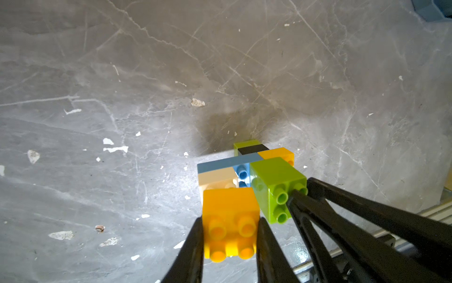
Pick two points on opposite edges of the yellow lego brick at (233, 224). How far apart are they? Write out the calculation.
Physical span: about 3.0 cm
Edges: (203, 226), (258, 223)
Span in pixels = sqrt((258 - 203)^2 + (226 - 223)^2) = 55 px
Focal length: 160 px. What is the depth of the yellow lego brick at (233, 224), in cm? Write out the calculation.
Distance from the camera = focal length * physical span / span in pixels = 160 * 3.0 / 55 = 8.7 cm
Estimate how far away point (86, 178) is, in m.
0.170
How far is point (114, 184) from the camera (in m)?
0.179
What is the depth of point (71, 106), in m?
0.151
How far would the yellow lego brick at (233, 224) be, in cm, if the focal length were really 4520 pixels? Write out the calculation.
Distance from the camera = focal length * physical span / span in pixels = 4520 * 3.0 / 55 = 246.5 cm
